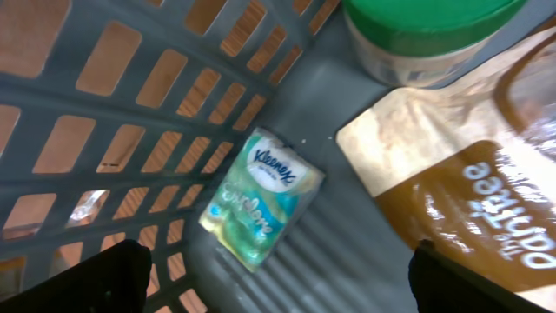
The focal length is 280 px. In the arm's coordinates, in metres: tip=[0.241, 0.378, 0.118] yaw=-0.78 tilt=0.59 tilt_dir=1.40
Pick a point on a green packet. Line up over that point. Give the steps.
Green packet: pixel (267, 190)
Going straight down, the gripper lands at: (328, 213)
Offset right in the picture: about -0.030 m
Offset up in the picture: about 0.016 m
Picture right, in the arm's axes = (cos(yaw), sin(yaw)) = (cos(-0.78), sin(-0.78)) = (0.711, -0.703)
Picture up, in the arm's axes = (-sin(yaw), cos(yaw)) = (0.703, 0.711)
Move = offset right * picture right + offset up * picture up = -0.030 * (0.711, -0.703) + 0.016 * (0.703, 0.711) = (-0.010, 0.032) m
New position = tip + move = (0.241, 0.378) + (-0.010, 0.032) = (0.231, 0.410) m
Length of the move = sqrt((-0.010)^2 + 0.032^2) = 0.034 m
Lined up to begin with (within 0.02 m)? 0.034 >= 0.02, so no
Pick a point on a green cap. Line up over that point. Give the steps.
Green cap: pixel (415, 27)
Going straight down, the gripper lands at: (328, 213)
Offset right in the picture: about 0.044 m
Offset up in the picture: about 0.075 m
Picture right, in the arm's axes = (cos(yaw), sin(yaw)) = (cos(-0.78), sin(-0.78)) = (0.711, -0.703)
Picture up, in the arm's axes = (-sin(yaw), cos(yaw)) = (0.703, 0.711)
Move = offset right * picture right + offset up * picture up = 0.044 * (0.711, -0.703) + 0.075 * (0.703, 0.711) = (0.084, 0.022) m
New position = tip + move = (0.241, 0.378) + (0.084, 0.022) = (0.325, 0.400) m
Length of the move = sqrt(0.084^2 + 0.022^2) = 0.087 m
Lined up to begin with (within 0.02 m)? 0.087 >= 0.02, so no
